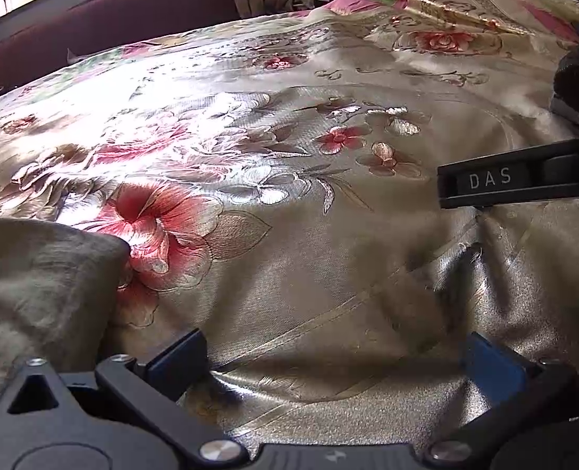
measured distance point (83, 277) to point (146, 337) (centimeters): 3.4
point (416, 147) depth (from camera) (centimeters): 23.7
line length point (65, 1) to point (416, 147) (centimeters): 229.3
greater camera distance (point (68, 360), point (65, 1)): point (65, 1)
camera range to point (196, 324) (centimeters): 14.1
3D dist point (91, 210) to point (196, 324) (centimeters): 13.3
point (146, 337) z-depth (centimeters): 13.7
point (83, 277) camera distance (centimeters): 13.8
